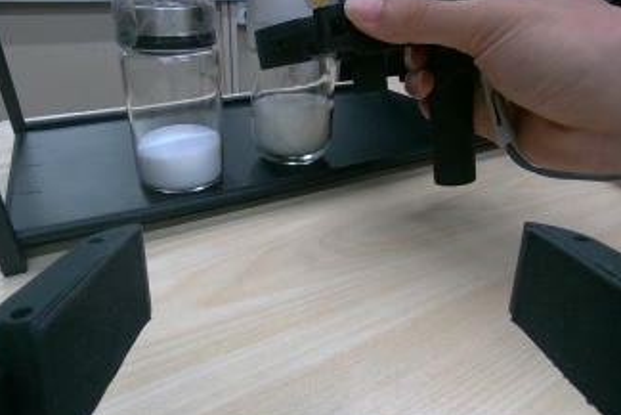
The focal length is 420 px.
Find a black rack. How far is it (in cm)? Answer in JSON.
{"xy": [77, 196], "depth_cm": 25.8}
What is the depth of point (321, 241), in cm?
23.7
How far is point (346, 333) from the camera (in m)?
0.18
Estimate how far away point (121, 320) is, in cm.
8.6
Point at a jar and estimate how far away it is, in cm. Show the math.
Location: (171, 62)
Edge pixels: (126, 100), (220, 95)
Span in the image = √((220 − 126)² + (100 − 95)²) = 94 px
True span ≈ 5.4 cm
Depth = focal length × true span / span in the image = 420 × 5.4 / 94 = 24.1 cm
